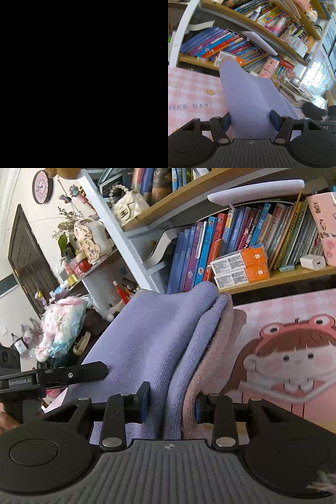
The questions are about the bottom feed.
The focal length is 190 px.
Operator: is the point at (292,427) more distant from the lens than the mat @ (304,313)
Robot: No.
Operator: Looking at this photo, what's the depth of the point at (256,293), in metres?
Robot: 0.461 m.
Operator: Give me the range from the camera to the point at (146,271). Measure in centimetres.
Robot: 57.4 cm.
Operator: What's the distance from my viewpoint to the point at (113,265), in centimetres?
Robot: 98.5 cm.
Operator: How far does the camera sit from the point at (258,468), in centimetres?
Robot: 4.0 cm.
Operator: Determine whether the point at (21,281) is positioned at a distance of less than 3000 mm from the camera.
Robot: Yes.
